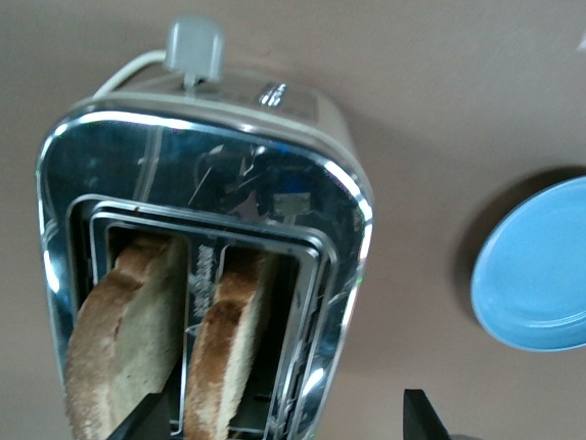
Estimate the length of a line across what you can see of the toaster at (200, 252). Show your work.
Actual size ≈ 14.9 cm
Edges: (38, 206), (355, 296)
Size in the image = √((355 − 38)² + (296 − 206)²) = 330 px
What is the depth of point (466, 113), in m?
0.329
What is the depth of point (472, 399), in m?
0.493
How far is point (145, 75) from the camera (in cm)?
30.8
